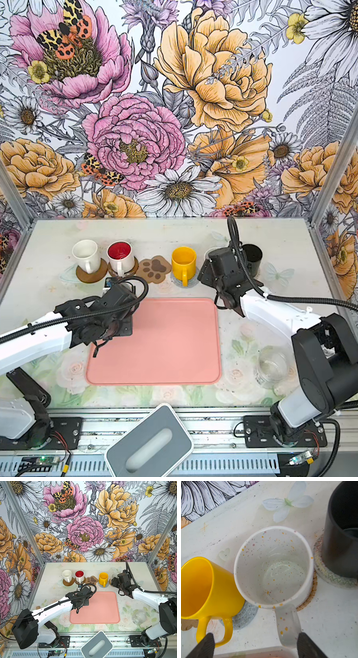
To grasp the speckled cup at x=273, y=564, the jaws have to slide right.
The axial distance from the jaws to the speckled cup at x=273, y=564 is 143 millimeters.
The image puts the grey-blue coaster at x=245, y=615 at a depth of 227 millimeters.
